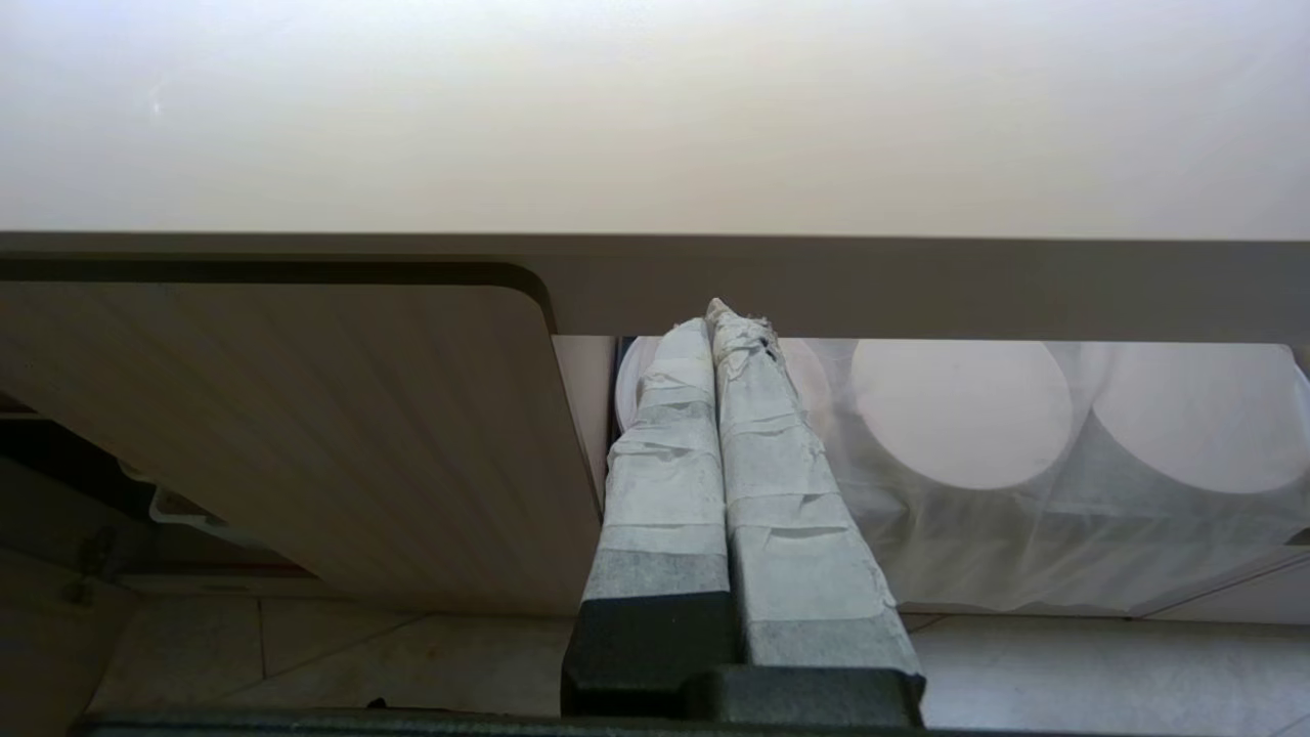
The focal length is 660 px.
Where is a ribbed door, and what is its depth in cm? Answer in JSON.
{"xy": [339, 409], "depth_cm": 46.1}
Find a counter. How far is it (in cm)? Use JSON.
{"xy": [655, 114], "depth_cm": 35.3}
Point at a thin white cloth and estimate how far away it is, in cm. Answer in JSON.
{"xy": [1022, 543], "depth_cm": 71.9}
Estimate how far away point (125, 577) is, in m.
1.013
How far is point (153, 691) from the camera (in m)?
1.021
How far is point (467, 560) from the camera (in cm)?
79.3
